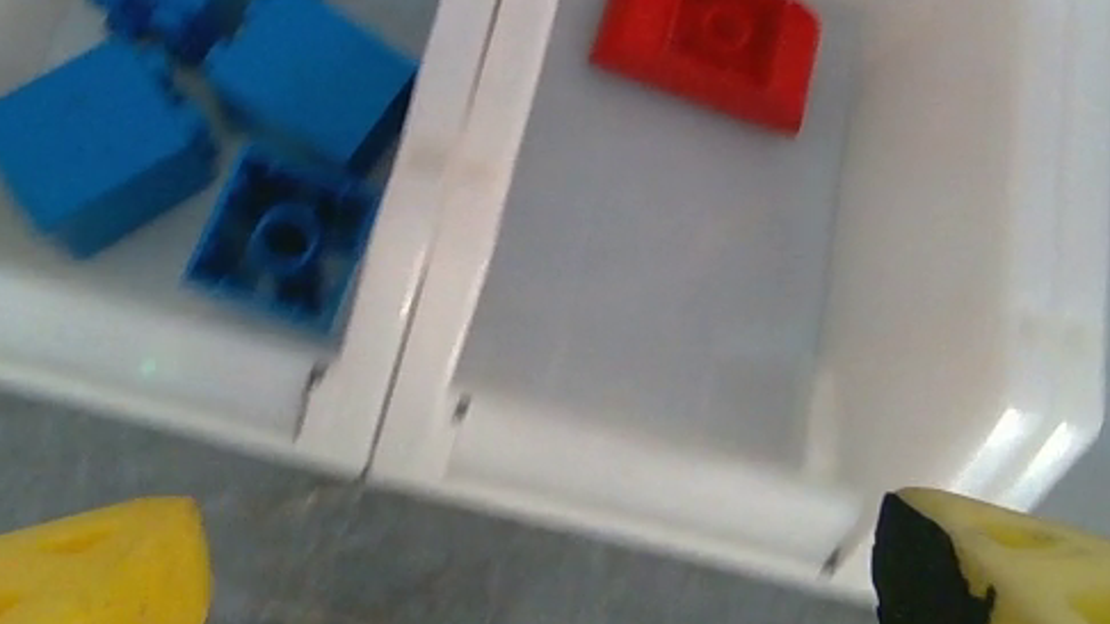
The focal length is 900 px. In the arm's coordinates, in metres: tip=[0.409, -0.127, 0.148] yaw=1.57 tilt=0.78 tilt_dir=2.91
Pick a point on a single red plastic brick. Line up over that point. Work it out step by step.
Single red plastic brick: at (706, 42)
Spot straight below the gripper: (414, 511)
Offset right in the image: about 0.072 m
Offset up in the image: about 0.119 m
Image right, in the arm's axes = (cos(yaw), sin(yaw)) = (cos(1.57), sin(1.57)) = (0.001, 1.000)
Image up, in the arm's axes = (-sin(yaw), cos(yaw)) = (-1.000, 0.001)
Move = offset right * image right + offset up * image up = 0.072 * (0.001, 1.000) + 0.119 * (-1.000, 0.001) = (-0.119, 0.072) m
Target = tip + move = (0.409, -0.127) + (-0.119, 0.072) = (0.290, -0.055) m
Length of the move = sqrt((-0.119)^2 + 0.072^2) = 0.139 m
Already lined up (within 0.02 m)? 0.139 >= 0.02, so no
